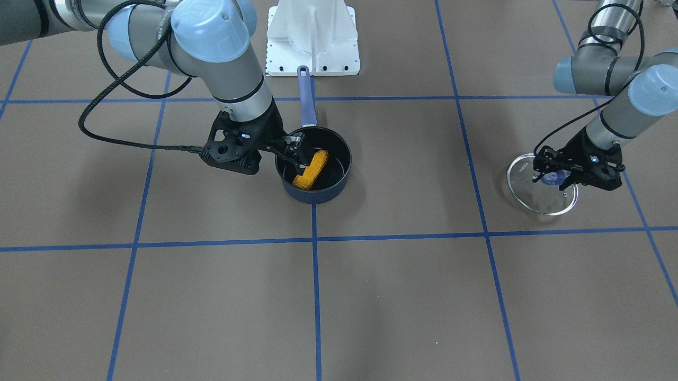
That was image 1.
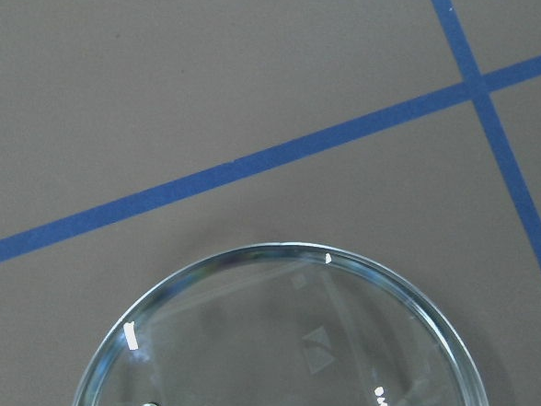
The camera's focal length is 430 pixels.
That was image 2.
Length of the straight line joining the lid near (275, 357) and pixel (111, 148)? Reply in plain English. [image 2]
Taking depth into account, the lid near (275, 357) and pixel (111, 148) are 0.128 meters apart.

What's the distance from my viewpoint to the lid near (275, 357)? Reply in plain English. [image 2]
The lid near (275, 357) lies at roughly 0.199 meters from the camera.

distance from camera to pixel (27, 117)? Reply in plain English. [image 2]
The depth of pixel (27, 117) is 0.208 meters.

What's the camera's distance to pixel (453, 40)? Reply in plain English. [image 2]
The distance between the lens and pixel (453, 40) is 0.228 meters.

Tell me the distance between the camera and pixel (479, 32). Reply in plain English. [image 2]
The camera depth at pixel (479, 32) is 0.229 meters.

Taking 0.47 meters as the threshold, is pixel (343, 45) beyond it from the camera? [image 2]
no

